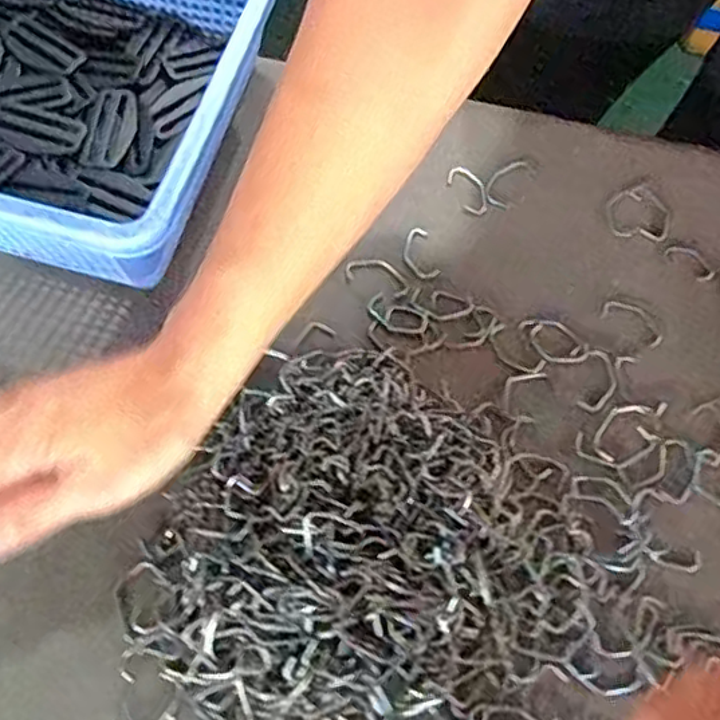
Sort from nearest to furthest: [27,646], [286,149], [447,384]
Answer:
[286,149] < [27,646] < [447,384]

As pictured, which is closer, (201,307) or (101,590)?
(201,307)

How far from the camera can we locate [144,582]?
35.7 centimetres

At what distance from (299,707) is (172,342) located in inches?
6.42

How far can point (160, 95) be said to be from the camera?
45.0cm

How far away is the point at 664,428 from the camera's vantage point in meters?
0.41

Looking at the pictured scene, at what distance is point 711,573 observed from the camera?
380 millimetres

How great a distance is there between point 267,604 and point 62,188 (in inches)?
9.99

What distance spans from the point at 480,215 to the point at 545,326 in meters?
0.08

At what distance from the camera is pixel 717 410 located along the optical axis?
1.344 feet

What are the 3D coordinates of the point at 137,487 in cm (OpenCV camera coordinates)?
(-9.0, 4.9, 30.5)

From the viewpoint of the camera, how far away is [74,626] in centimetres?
35.4

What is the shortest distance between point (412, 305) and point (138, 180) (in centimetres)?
17.6

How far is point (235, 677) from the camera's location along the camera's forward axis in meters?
0.34

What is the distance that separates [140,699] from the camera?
0.34m

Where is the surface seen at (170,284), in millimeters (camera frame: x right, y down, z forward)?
(-107, -44, 414)

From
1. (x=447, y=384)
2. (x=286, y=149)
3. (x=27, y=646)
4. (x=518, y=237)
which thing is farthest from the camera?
(x=518, y=237)

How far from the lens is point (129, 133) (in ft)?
1.43

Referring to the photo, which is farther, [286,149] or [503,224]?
[503,224]

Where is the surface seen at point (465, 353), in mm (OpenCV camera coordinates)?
(56, -7, 415)

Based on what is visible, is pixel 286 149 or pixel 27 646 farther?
pixel 27 646

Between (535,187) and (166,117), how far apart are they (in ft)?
0.76

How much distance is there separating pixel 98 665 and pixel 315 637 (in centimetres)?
10.0
